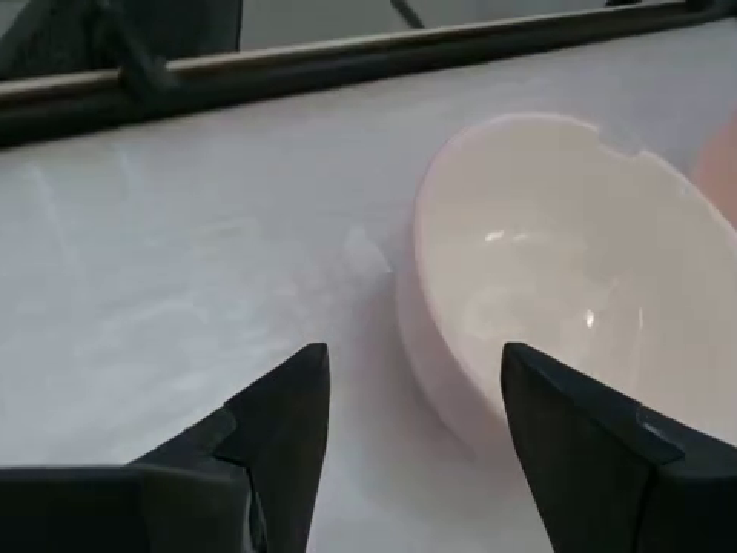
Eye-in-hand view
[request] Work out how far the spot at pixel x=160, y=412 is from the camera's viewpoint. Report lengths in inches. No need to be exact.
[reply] 8 inches
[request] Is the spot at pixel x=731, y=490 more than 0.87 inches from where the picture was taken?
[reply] yep
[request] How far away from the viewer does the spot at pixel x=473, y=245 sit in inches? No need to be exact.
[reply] 10 inches
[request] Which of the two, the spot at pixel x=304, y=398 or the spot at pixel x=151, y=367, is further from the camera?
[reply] the spot at pixel x=151, y=367
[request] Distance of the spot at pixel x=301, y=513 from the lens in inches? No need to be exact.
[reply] 3 inches
